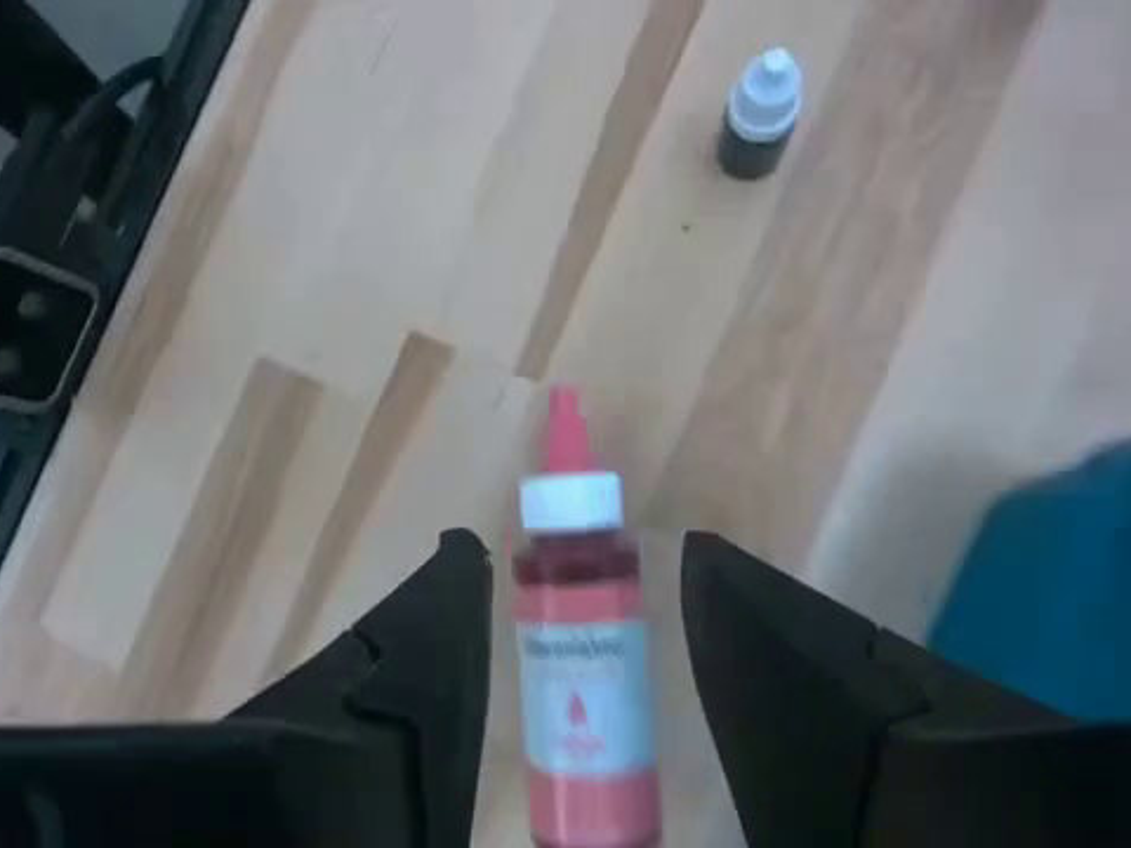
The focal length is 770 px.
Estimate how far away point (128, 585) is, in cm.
24.5
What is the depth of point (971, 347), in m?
0.215
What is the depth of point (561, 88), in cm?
23.7
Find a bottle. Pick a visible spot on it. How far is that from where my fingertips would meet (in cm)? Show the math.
Where the fingertips would meet: at (588, 559), depth ≈ 10.9 cm
Bottle: at (764, 93), depth ≈ 18.8 cm
Ahead = object depth - fingertip depth = 18.8 - 10.9 = 7.9 cm
Right of the fingertips ≈ 5.1 cm
Down from the fingertips ≈ -10.2 cm
Total distance = sqrt(ahead^2 + right^2 + down^2) = sqrt(7.9^2 + 5.1^2 + (-10.2)^2) = 13.9 cm
